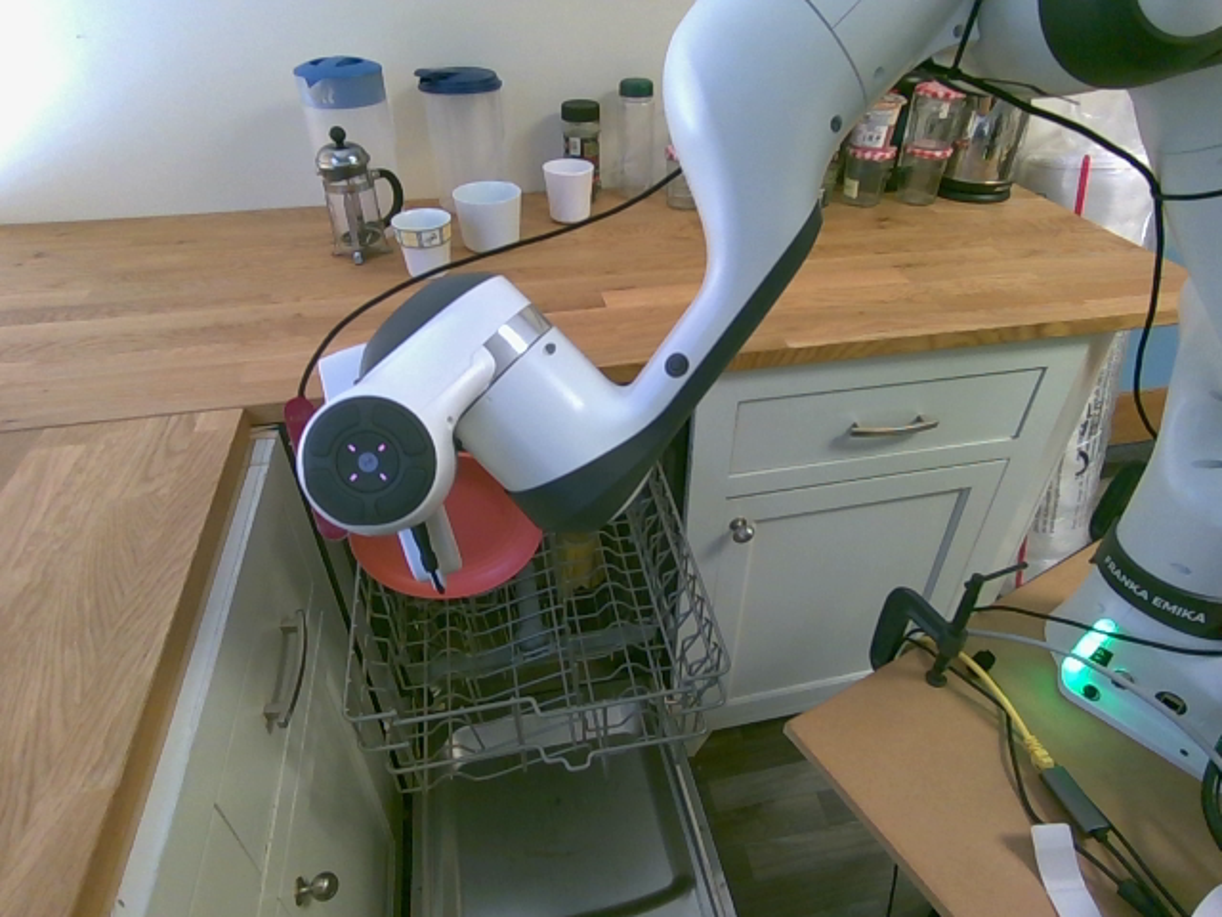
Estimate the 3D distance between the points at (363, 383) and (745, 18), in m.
0.263
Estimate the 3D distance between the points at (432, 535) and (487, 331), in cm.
19.9
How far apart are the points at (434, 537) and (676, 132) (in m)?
0.334
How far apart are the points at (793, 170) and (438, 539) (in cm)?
35.8
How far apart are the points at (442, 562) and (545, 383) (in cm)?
20.0
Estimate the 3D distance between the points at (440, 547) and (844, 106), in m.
0.397
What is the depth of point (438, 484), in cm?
40.5
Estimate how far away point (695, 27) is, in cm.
37.2
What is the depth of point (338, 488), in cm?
39.0
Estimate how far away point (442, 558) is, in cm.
56.8
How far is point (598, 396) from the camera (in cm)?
45.7
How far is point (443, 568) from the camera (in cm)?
57.2
